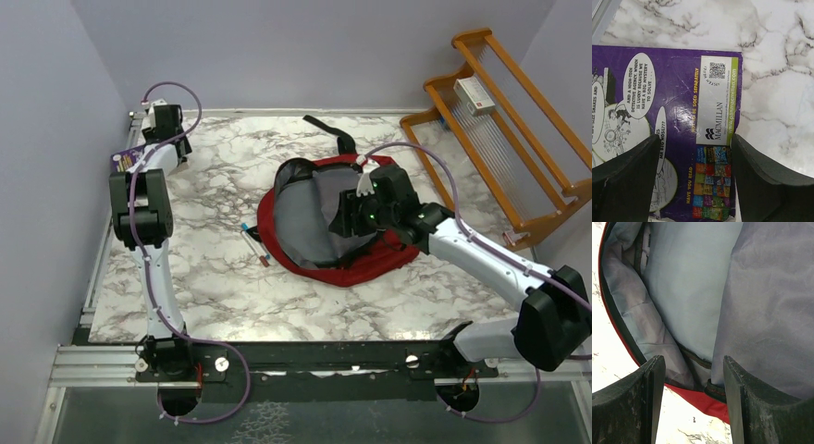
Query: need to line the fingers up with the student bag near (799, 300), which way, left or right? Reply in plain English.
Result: Looks like right.
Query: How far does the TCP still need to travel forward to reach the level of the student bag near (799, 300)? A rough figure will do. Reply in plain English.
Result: The student bag near (799, 300): 5 cm.
